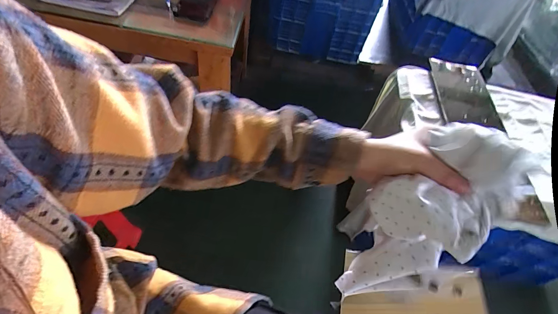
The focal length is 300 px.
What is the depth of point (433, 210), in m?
0.291
